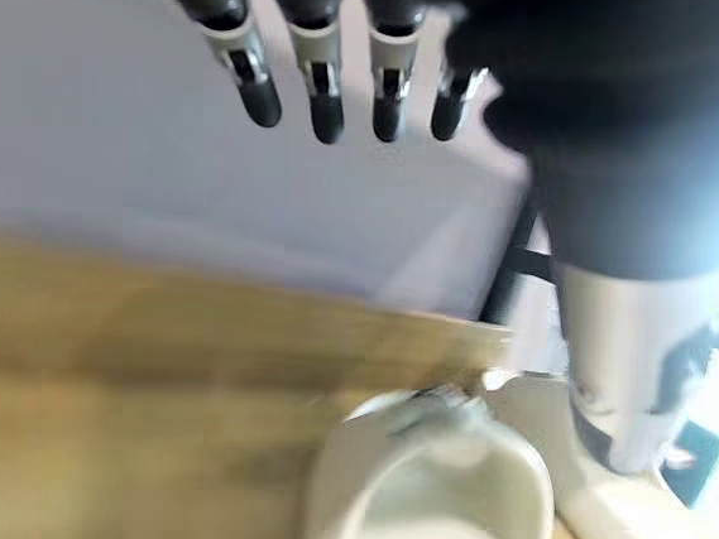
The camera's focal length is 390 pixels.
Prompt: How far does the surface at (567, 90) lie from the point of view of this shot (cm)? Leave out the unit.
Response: 7.4

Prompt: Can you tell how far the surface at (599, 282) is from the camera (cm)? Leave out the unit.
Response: 9.6

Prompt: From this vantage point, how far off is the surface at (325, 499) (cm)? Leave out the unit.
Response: 20.8

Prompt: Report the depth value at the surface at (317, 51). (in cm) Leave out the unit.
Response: 11.7

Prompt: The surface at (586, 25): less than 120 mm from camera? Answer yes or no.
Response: yes

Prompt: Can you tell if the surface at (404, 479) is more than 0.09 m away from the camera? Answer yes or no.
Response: yes

